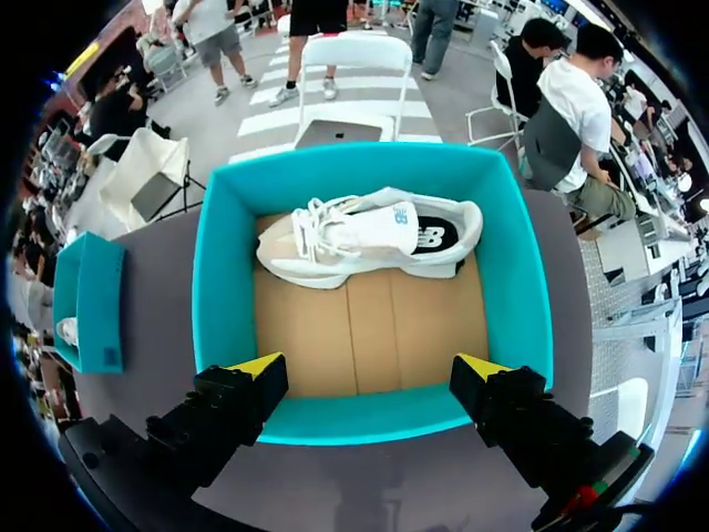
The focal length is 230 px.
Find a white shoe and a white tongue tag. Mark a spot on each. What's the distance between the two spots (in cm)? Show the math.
White shoe: at (330, 91), depth ≈ 139.6 cm
White tongue tag: at (388, 226), depth ≈ 24.6 cm
Difference in the image plane ≈ 140.1 cm
Depth difference = 139.6 - 24.6 = 115.0 cm
Total distance = √(difference in the image plane² + depth difference²) = √(140.1² + 115.0²) = 181.3 cm
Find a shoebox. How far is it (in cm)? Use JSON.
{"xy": [370, 346], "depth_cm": 31.4}
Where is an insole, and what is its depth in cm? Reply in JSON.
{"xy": [437, 233], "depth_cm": 30.4}
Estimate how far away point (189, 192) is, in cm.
122.0
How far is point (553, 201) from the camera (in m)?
0.40
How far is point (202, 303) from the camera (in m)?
0.19
